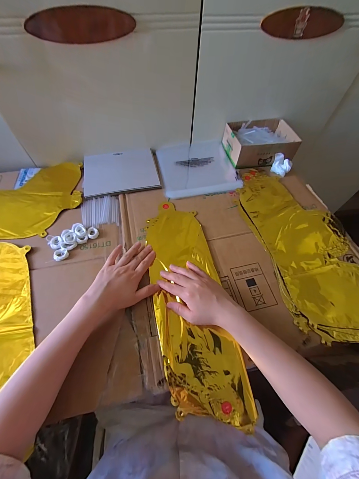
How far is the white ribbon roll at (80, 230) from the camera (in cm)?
44.5
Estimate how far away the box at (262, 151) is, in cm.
61.3
